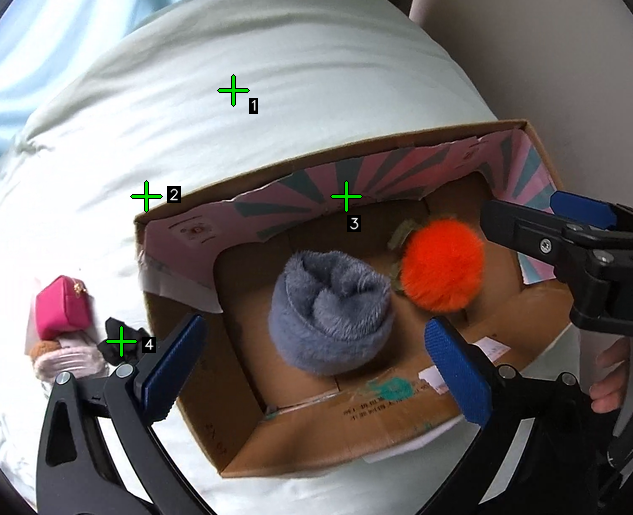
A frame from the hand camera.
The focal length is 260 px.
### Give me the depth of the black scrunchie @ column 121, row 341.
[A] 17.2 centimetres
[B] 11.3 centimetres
A

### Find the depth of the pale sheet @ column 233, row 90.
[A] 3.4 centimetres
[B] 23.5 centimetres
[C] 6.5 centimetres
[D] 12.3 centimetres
B

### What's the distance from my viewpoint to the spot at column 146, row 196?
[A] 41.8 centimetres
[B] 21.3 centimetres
B

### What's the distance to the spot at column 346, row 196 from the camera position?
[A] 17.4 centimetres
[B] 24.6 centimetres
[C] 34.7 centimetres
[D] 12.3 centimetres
A

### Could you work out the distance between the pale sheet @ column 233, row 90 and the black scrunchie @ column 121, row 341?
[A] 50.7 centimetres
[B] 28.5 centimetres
B

